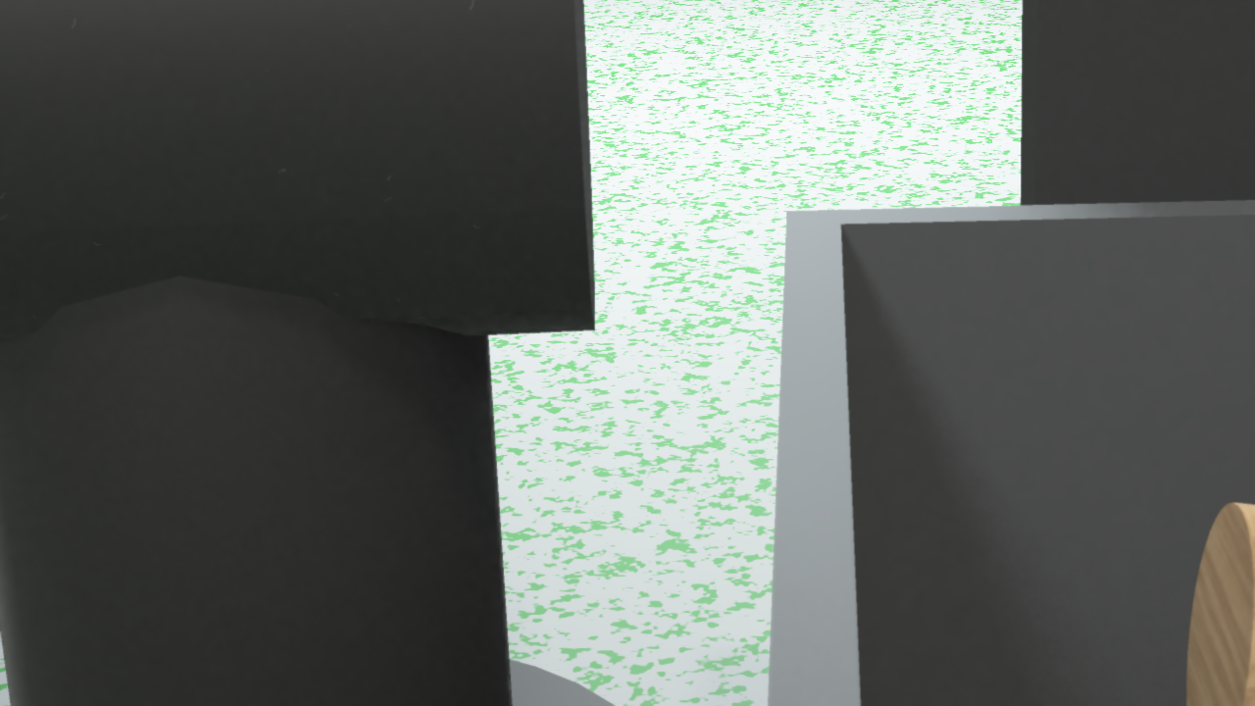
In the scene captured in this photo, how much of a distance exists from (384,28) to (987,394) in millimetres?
152

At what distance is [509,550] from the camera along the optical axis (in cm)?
59.2

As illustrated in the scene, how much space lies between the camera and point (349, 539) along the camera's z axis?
0.35m

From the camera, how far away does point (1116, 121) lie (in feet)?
1.50

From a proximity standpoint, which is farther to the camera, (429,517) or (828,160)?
(828,160)

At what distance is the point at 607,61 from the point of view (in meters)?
1.14

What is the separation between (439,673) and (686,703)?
0.493 ft

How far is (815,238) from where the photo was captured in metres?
0.40

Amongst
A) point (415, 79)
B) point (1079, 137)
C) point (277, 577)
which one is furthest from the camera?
point (1079, 137)

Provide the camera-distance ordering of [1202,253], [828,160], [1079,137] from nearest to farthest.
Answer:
[1202,253] < [1079,137] < [828,160]

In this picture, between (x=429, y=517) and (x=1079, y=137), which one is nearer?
(x=429, y=517)

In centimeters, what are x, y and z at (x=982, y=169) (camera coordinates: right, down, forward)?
(13.5, -7.0, 92.2)

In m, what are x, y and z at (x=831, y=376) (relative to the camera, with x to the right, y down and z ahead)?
(0.028, 0.003, 0.338)

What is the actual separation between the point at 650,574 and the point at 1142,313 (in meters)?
0.19

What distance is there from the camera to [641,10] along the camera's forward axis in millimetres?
1265

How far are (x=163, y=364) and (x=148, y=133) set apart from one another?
0.04m

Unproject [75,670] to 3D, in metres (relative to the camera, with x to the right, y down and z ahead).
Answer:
(-0.081, 0.047, 0.359)

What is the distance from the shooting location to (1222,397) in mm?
417

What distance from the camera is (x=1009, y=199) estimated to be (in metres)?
0.88

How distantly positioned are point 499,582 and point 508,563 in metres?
0.20

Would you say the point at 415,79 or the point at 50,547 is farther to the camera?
the point at 50,547

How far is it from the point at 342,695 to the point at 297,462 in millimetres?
37

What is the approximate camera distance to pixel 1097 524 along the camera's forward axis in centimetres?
42.6
